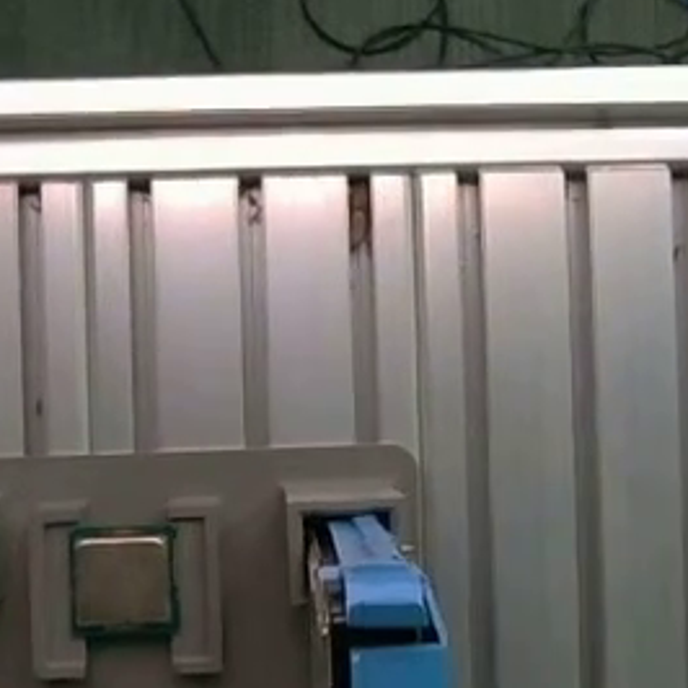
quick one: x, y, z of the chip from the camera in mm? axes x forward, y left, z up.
349, 66, -73
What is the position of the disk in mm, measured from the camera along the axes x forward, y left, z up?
213, -14, -63
